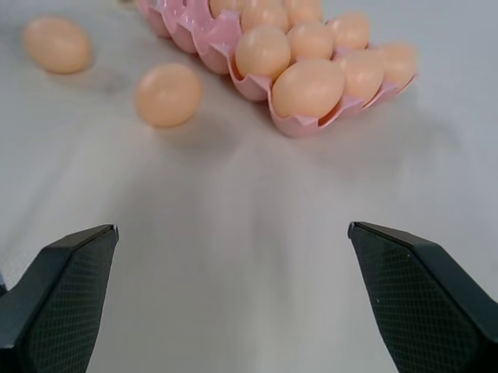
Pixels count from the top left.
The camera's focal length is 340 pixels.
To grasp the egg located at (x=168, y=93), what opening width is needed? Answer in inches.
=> 1.8 inches or so.
